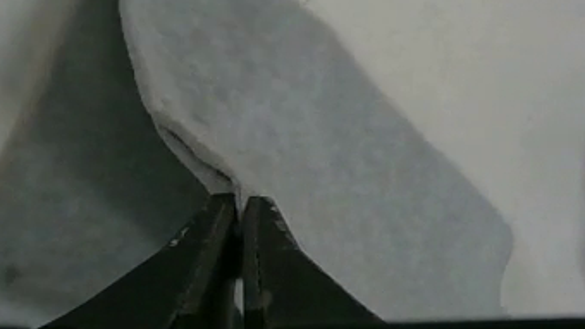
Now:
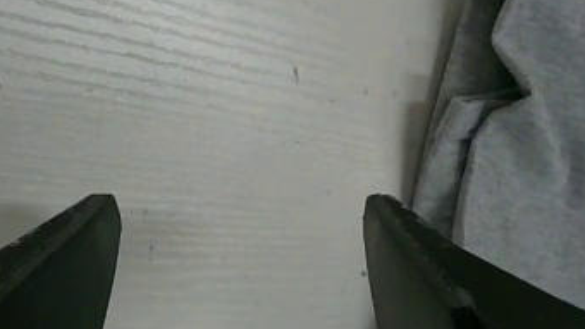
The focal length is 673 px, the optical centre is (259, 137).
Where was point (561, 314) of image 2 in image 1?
on the gripper
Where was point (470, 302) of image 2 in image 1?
on the gripper
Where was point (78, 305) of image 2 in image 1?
on the gripper
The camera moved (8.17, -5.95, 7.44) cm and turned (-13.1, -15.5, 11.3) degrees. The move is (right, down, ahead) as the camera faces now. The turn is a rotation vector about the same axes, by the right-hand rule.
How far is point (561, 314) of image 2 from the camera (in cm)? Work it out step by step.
Match in image 1: it moves with the camera, so can't triangulate
Depth by eye ≈ 8.0 cm
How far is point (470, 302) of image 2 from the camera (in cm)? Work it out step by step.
Match in image 1: it moves with the camera, so can't triangulate
Depth by eye ≈ 8.4 cm
